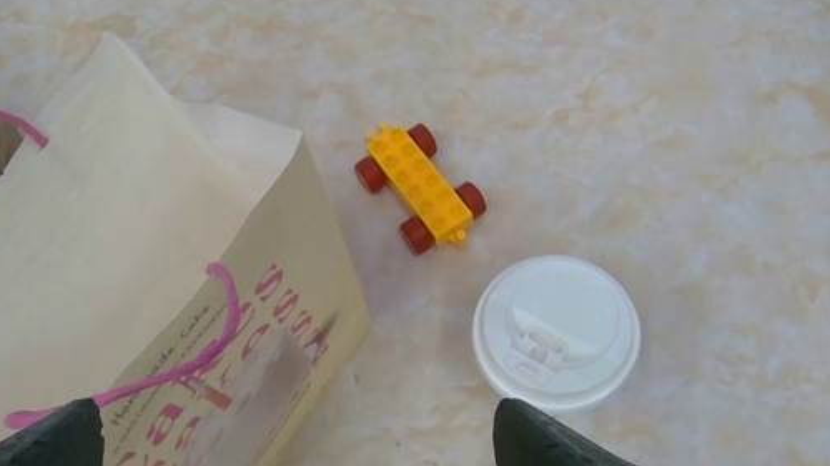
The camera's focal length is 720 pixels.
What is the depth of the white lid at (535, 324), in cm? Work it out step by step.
Real span ≈ 8.7 cm
Endpoints: (478, 303), (633, 362)
Apparent span = √((633 − 478)² + (362 − 303)²) = 166 px
Depth = focal length × real span / apparent span = 720 × 8.7 / 166 = 37.7 cm
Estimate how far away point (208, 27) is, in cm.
66.0
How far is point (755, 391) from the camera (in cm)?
46.9
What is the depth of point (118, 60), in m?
0.308
